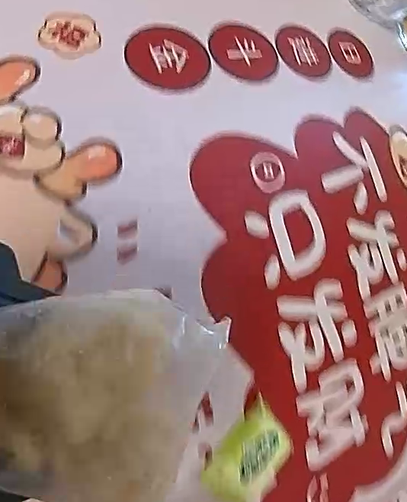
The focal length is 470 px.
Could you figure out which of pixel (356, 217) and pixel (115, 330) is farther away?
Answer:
Pixel (356, 217).
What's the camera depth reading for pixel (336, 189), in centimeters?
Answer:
Approx. 37.5 cm.
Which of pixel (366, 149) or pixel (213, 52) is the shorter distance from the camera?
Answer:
Pixel (213, 52).
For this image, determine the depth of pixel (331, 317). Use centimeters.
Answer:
Approx. 35.6 cm.
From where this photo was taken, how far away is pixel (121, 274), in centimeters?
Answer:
Approx. 27.2 cm.
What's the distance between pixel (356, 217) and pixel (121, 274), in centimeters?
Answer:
Approx. 21.4 cm.
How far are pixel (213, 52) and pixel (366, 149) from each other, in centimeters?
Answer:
Approx. 16.4 cm.
